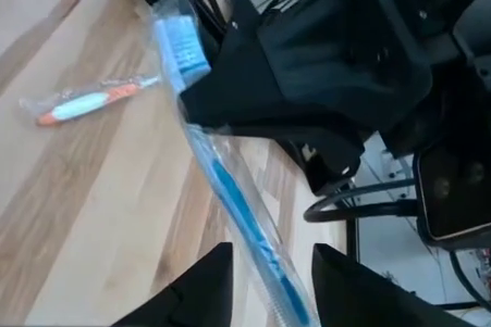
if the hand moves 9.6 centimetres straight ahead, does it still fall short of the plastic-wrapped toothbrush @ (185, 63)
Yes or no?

No.

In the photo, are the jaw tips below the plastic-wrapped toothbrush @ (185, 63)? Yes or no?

Yes.

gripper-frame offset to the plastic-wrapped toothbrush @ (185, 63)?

3.0 centimetres to the left, then 5.6 centimetres up, then 4.4 centimetres forward.

